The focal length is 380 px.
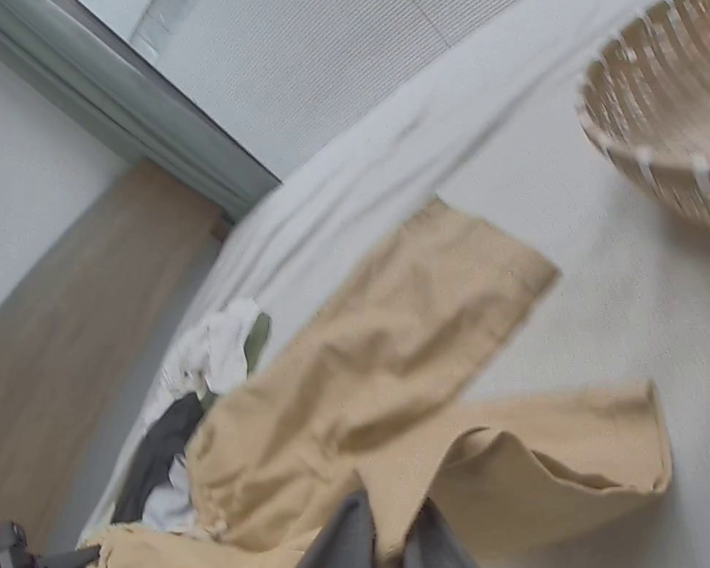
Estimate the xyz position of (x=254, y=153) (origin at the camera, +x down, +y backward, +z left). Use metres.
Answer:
(-0.501, -1.400, 0.390)

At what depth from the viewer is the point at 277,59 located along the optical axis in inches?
45.38

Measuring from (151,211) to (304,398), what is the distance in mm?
1213

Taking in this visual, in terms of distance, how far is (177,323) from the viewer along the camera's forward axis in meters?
1.19

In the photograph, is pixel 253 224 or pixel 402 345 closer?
pixel 402 345

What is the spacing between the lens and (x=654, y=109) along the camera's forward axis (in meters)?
0.23

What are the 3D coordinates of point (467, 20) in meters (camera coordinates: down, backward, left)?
(-0.790, -0.960, -0.323)

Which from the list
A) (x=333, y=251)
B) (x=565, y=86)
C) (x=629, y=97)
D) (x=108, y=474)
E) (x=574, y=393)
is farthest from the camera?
(x=108, y=474)

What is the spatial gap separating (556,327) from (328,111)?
120.4 centimetres

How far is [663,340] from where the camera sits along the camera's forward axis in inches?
6.42

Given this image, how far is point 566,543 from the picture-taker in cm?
14.5

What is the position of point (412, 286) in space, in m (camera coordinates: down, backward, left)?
(0.002, -0.340, -0.052)

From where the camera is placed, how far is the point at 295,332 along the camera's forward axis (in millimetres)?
508

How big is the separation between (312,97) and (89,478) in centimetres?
132.0

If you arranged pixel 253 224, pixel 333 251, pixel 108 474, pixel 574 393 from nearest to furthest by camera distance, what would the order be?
pixel 574 393
pixel 333 251
pixel 108 474
pixel 253 224

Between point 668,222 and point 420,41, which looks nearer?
point 668,222

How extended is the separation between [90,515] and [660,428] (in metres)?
1.12

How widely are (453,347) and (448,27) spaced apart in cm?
110.7

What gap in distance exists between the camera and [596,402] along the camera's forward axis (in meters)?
0.16

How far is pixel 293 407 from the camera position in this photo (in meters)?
0.35

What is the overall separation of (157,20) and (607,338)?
159.3 cm

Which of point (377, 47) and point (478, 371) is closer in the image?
point (478, 371)

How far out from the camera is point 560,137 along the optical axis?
0.34 m
